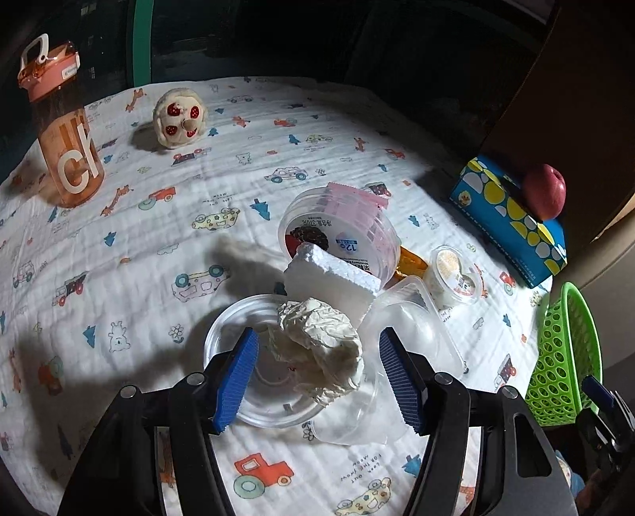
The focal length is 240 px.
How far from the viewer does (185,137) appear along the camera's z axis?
26.2cm

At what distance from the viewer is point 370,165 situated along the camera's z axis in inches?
13.45

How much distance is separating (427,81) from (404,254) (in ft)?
1.983

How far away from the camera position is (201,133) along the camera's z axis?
11.22 inches

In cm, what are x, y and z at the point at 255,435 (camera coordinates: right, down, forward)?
(-4.3, 11.5, 13.8)

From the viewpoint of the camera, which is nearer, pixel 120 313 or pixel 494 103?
pixel 120 313

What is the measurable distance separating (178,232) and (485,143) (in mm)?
553

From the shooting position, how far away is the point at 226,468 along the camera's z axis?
11.8 centimetres

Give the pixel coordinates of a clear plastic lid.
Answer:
[254,401]

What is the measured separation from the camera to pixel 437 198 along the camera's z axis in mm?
342

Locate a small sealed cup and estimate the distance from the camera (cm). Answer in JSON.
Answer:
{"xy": [453, 274], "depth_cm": 21.9}

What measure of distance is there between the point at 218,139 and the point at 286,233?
0.239 meters

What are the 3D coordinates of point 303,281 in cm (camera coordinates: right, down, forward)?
(-0.9, 0.7, 16.1)

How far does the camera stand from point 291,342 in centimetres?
13.5

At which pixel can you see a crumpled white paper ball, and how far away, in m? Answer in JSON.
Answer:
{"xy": [322, 349], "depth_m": 0.121}

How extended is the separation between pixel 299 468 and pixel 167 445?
0.097 m

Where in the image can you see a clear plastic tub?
(413, 326)

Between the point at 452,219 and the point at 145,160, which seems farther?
the point at 452,219

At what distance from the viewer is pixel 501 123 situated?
0.311 metres

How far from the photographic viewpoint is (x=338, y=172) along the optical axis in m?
0.312

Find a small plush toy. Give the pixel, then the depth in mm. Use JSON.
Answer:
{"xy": [181, 117], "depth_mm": 230}

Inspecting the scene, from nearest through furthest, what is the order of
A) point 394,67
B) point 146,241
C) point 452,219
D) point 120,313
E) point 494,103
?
point 120,313, point 146,241, point 452,219, point 494,103, point 394,67

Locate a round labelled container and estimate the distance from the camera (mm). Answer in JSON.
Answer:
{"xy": [337, 230], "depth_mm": 154}
